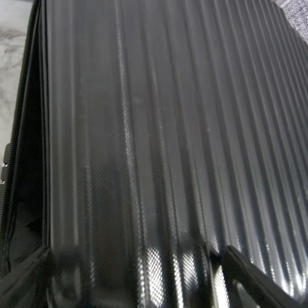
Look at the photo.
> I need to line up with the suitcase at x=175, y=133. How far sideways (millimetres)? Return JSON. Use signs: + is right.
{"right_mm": 24}
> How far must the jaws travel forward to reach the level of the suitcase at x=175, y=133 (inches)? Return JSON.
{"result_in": 1.2}
